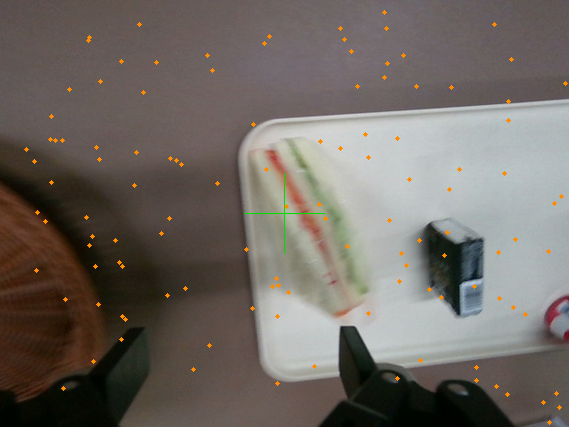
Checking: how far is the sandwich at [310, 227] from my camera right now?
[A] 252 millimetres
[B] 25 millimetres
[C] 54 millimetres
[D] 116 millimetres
[A] 252 millimetres
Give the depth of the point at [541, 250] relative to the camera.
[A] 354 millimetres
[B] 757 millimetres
[A] 354 millimetres
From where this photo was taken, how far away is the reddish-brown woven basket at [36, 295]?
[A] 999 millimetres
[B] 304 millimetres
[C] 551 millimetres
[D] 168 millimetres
[B] 304 millimetres
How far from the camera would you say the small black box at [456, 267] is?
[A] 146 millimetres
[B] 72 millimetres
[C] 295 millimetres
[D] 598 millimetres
[C] 295 millimetres
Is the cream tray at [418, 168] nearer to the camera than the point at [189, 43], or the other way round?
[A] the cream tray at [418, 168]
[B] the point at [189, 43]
[B] the point at [189, 43]
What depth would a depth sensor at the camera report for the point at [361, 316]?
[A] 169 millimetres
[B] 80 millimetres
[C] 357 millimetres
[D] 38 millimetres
[C] 357 millimetres
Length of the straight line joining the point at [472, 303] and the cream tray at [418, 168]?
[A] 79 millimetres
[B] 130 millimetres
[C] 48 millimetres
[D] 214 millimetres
[B] 130 millimetres
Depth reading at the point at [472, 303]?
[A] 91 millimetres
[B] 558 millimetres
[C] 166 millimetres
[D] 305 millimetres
[D] 305 millimetres
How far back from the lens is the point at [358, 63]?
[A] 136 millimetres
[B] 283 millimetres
[B] 283 millimetres
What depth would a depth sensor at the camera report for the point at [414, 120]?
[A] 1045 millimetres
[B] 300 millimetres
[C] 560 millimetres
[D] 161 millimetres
[B] 300 millimetres
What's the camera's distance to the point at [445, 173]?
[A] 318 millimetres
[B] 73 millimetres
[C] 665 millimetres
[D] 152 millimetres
[A] 318 millimetres
